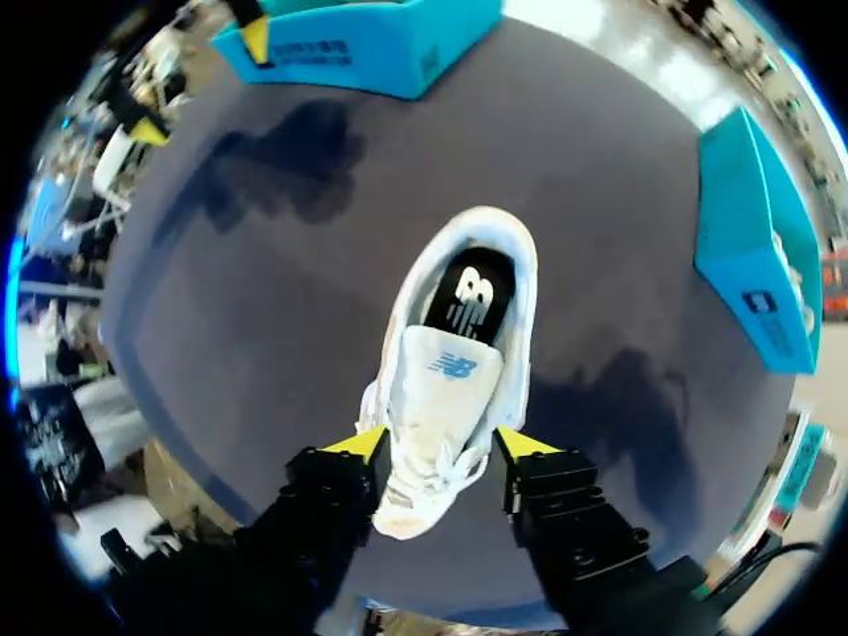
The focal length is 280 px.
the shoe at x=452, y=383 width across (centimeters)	9.3
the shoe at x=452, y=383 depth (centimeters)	16.4
